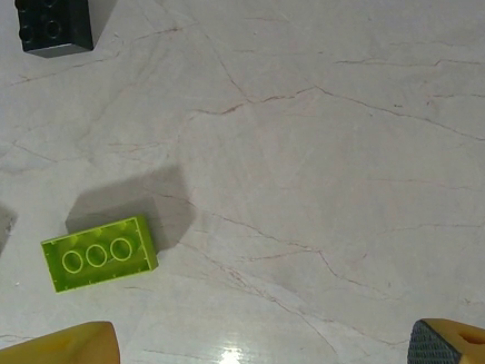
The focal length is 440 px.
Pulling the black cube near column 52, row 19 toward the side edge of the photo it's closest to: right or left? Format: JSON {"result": "left"}
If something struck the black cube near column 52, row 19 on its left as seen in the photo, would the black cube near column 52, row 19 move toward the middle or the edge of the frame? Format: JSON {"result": "the middle"}
